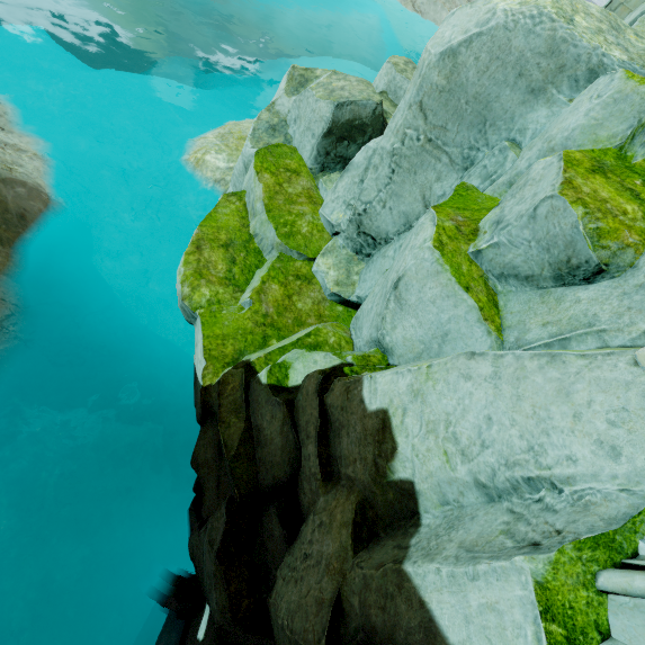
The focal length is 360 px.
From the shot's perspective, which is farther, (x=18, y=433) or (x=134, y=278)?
(x=134, y=278)

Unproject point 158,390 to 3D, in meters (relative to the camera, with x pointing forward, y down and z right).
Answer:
(8.87, 1.65, -4.05)

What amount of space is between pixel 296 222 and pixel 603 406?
6909mm

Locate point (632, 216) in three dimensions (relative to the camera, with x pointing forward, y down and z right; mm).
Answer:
(3225, -948, 2762)

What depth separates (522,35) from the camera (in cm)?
448

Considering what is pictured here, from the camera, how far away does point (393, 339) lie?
15.8 ft

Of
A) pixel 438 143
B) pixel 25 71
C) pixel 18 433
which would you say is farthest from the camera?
pixel 25 71

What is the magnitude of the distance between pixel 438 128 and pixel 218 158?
8.92m

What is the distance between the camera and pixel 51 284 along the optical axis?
352 inches

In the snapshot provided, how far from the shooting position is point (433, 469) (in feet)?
9.18

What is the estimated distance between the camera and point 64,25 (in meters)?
24.1

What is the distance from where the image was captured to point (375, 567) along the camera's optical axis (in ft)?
8.80

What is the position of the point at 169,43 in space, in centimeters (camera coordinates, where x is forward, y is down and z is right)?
(2464, -1937, -1061)

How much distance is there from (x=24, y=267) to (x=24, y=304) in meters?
1.04

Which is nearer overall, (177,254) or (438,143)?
(438,143)

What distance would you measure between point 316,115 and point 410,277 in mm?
6074

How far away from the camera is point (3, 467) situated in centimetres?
699

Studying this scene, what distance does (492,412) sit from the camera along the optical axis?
2442 millimetres

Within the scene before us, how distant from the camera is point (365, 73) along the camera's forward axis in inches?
878

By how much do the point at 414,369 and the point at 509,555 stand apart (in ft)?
4.84

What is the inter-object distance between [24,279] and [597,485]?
11053 millimetres

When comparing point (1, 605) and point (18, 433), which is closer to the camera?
point (1, 605)

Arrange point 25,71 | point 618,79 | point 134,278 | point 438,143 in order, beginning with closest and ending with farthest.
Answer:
point 618,79
point 438,143
point 134,278
point 25,71
